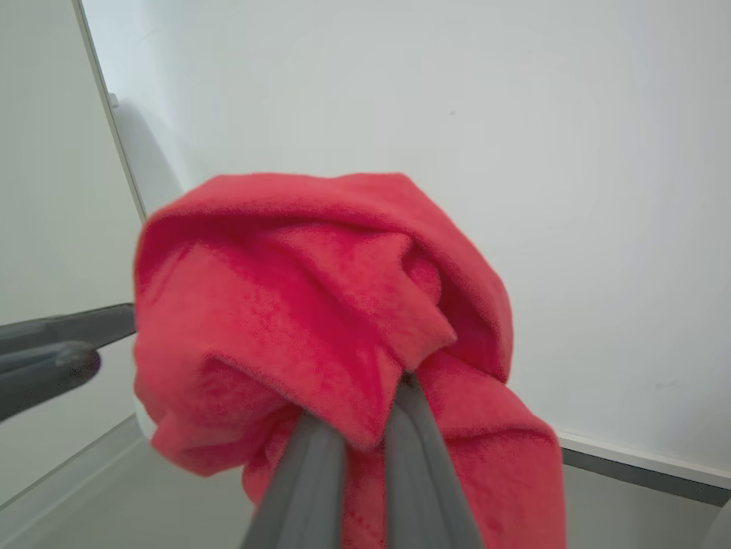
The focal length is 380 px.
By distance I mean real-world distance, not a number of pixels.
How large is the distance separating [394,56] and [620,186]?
14.11 inches

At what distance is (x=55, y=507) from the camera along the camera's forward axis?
2.142 feet

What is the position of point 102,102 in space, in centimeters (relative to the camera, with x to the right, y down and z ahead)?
(-49.5, -32.3, 72.2)

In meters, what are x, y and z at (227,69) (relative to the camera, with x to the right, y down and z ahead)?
(-0.262, -0.386, 0.735)

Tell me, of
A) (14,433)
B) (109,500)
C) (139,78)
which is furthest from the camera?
(139,78)

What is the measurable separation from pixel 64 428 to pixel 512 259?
2.789ft

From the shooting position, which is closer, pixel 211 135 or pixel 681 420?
pixel 681 420

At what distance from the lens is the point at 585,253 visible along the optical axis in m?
0.516

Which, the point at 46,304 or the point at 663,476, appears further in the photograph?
the point at 46,304

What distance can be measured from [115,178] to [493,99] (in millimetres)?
704

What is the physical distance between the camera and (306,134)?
695mm

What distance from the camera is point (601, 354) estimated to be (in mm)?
550

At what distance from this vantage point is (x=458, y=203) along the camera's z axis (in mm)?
590

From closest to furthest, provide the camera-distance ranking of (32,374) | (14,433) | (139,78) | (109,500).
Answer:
1. (32,374)
2. (14,433)
3. (109,500)
4. (139,78)

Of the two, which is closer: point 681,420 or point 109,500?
point 681,420

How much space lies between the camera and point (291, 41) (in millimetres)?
642

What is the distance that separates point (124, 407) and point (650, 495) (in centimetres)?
99.4

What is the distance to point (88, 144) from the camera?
0.705 metres

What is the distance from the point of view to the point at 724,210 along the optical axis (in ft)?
1.373

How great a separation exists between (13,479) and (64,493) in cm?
9.8

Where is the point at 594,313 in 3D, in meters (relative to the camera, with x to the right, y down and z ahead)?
(0.336, 0.056, 0.536)

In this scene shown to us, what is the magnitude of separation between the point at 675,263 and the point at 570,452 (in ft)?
1.210

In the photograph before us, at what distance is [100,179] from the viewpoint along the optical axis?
725mm
